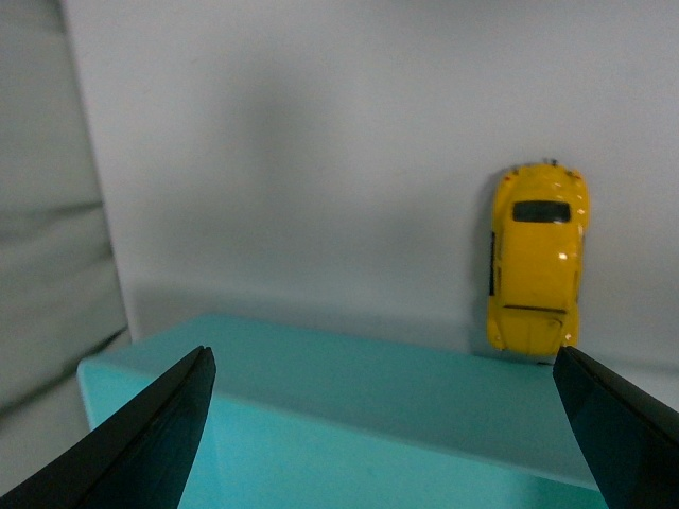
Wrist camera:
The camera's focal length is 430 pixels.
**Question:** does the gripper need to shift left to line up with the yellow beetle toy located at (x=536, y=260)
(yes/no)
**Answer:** no

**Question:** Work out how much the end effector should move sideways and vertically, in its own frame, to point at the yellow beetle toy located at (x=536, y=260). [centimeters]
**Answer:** 8.4 centimeters right, then 3.0 centimeters down

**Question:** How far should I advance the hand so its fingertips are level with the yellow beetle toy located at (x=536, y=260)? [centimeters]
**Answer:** 9.4 centimeters

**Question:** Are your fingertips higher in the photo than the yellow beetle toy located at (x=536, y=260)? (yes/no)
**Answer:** no

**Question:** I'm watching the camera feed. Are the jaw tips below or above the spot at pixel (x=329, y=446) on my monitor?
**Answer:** above

